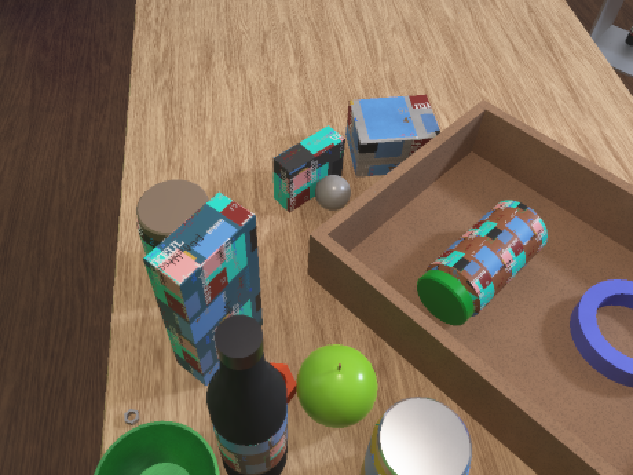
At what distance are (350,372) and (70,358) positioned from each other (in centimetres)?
126.8

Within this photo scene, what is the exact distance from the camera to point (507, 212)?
2.151 ft

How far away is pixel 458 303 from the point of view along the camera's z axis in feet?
1.970

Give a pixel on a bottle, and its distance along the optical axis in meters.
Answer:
(248, 405), 0.417 meters

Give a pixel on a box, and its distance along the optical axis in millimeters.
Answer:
(205, 280), 477 millimeters

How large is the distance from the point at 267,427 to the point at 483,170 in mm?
478

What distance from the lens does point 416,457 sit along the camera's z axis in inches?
17.48

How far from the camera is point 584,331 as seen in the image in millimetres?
622

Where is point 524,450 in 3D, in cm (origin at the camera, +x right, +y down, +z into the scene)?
(18.4, 18.9, 55.6)

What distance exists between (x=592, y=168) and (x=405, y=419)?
1.288ft

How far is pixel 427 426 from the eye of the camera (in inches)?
18.04

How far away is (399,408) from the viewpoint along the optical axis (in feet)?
1.526

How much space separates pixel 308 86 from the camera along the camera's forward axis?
34.37 inches

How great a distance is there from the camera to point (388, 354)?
627 millimetres

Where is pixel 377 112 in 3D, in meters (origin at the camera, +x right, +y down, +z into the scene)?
(0.076, -0.156, 0.755)
